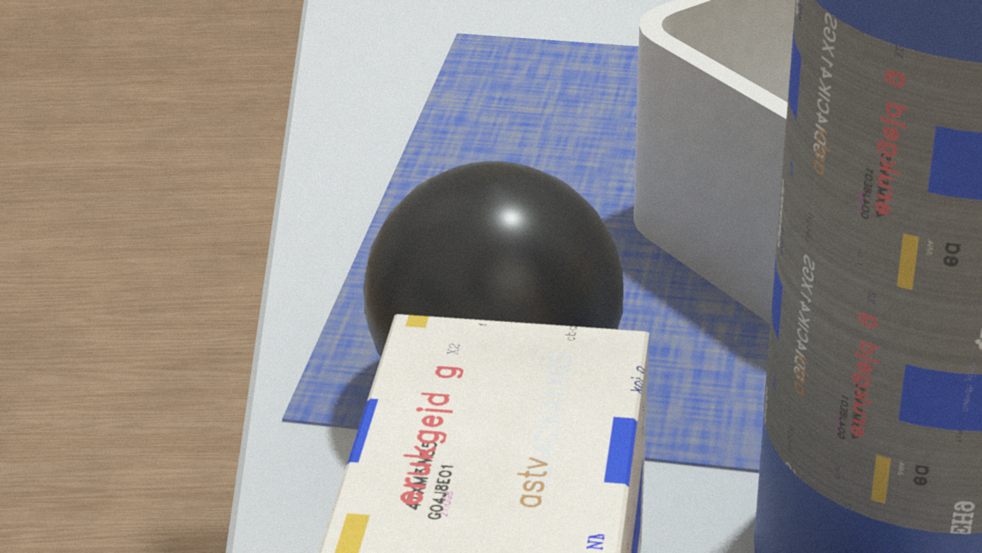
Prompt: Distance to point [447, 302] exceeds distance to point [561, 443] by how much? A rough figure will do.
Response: 67 mm

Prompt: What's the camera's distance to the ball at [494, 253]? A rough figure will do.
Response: 462 mm

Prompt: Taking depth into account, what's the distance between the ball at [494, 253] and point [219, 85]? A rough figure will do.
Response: 1622 mm

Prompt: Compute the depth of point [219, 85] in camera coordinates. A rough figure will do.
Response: 2045 mm

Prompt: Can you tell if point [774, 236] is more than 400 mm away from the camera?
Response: yes

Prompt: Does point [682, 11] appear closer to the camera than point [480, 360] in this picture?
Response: no

